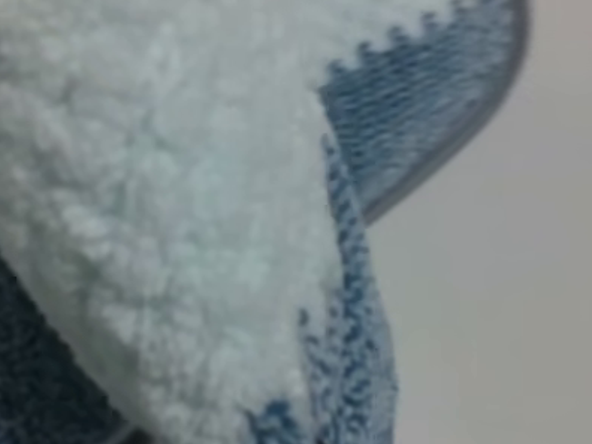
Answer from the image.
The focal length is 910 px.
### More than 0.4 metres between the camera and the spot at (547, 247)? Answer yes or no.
no

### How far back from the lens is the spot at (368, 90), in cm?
21.1 centimetres.

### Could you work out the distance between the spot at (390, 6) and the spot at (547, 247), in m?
Somewhere around 0.103 metres.

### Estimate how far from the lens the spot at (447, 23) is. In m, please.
0.221 metres or so.

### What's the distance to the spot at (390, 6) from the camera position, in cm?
Looks like 21.2 centimetres.

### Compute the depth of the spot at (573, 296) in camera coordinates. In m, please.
Roughly 0.289 metres.

